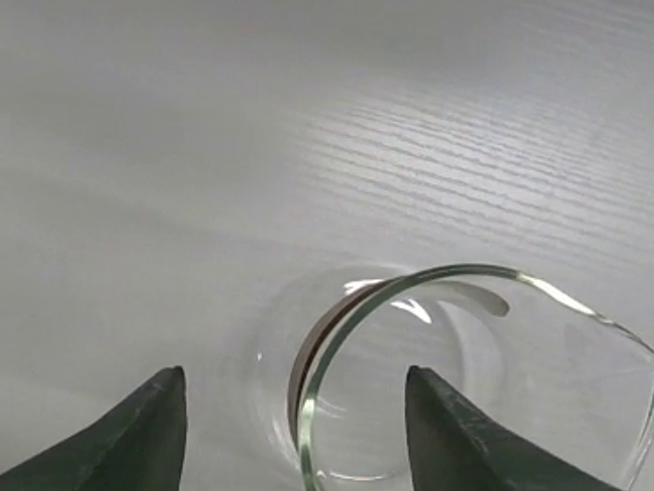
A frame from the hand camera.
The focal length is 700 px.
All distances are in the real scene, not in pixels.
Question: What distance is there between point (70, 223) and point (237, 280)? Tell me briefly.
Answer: Straight-line distance, point (70, 223) to point (237, 280): 6.7 centimetres.

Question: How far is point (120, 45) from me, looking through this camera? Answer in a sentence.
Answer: In this image, the depth of point (120, 45) is roughly 27.4 centimetres.

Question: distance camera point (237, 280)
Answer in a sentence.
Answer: In this image, the depth of point (237, 280) is roughly 27.0 centimetres.

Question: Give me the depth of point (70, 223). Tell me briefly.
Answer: The distance between the lens and point (70, 223) is 26.5 centimetres.

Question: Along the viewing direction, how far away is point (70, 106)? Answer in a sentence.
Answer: The distance between the camera and point (70, 106) comes out to 26.9 centimetres.

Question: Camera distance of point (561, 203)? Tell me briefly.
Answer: Point (561, 203) has a depth from the camera of 28.9 centimetres.

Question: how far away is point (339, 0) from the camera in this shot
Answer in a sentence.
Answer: Seen from the camera, point (339, 0) lies at a depth of 28.6 centimetres.

